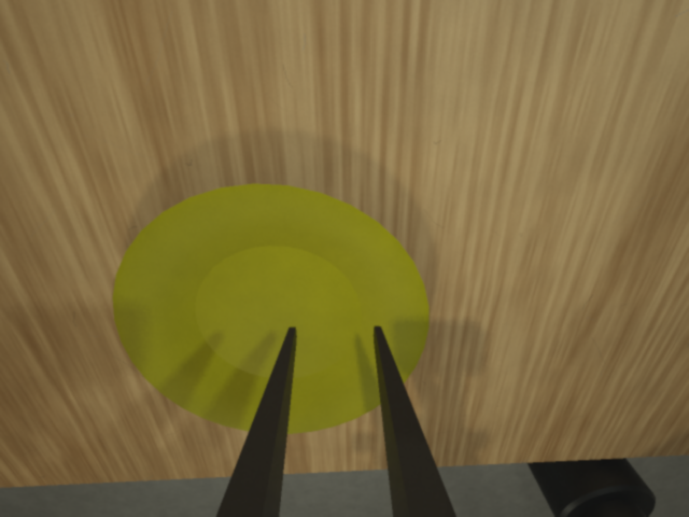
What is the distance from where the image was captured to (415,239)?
203 mm

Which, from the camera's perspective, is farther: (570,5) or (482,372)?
(482,372)

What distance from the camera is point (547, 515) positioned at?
1747 mm

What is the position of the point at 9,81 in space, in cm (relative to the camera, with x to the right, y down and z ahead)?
(-15.4, -8.1, 15.7)

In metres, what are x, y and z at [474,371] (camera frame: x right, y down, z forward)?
(0.097, 0.084, 0.255)

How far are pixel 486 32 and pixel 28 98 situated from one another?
0.21 metres

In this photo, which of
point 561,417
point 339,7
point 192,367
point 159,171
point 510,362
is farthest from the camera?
point 561,417

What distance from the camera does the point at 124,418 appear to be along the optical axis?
26.4 centimetres

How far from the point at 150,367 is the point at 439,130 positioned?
0.22 m

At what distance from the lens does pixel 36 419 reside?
10.26 inches

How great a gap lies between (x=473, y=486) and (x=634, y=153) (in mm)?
1857

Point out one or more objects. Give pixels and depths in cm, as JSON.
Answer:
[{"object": "plate", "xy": [259, 282], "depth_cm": 20.8}]

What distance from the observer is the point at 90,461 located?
287mm

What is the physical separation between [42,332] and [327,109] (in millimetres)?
232

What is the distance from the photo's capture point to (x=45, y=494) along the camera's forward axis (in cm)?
149.2

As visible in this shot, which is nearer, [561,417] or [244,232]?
[244,232]

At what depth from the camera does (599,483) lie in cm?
31.1

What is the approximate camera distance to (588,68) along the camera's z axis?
164 millimetres
